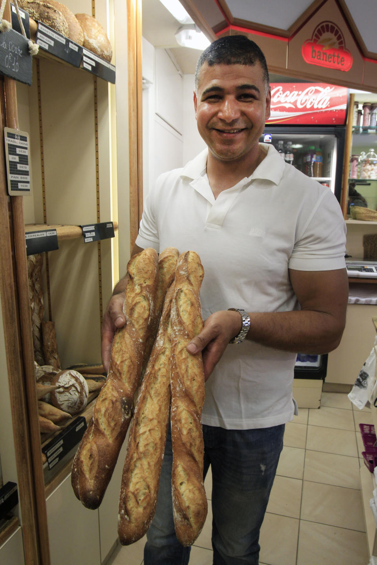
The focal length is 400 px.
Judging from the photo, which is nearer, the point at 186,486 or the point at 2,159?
the point at 186,486

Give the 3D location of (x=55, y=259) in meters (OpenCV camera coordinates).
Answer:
(-0.63, -0.11, 1.90)

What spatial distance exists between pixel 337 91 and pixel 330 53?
1.87 metres

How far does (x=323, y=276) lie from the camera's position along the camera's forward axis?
110cm

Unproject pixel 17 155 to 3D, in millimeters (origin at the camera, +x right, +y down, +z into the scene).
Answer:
(-454, -338, 1064)

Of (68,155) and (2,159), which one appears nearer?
(2,159)

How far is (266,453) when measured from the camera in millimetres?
1210

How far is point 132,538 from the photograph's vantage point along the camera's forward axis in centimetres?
79

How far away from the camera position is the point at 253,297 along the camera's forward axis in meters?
1.16

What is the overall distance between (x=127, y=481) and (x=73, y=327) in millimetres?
1208

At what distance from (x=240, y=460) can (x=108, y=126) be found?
1.43 m

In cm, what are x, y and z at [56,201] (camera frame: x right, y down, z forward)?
(-61, -38, 186)

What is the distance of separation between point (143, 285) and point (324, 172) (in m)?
3.16

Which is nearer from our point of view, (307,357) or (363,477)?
(363,477)

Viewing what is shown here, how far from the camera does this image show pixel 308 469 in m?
2.55

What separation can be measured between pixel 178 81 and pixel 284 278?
151 inches

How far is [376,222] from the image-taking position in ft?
11.7

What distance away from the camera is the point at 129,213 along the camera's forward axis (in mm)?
1852

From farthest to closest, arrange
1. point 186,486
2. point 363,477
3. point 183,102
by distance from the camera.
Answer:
point 183,102, point 363,477, point 186,486

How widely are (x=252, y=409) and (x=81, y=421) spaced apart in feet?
2.31

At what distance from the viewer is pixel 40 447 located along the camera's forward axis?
1.21 metres

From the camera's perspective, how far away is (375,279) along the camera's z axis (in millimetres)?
3391

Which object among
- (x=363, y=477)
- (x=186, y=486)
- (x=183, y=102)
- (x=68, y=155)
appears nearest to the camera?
(x=186, y=486)
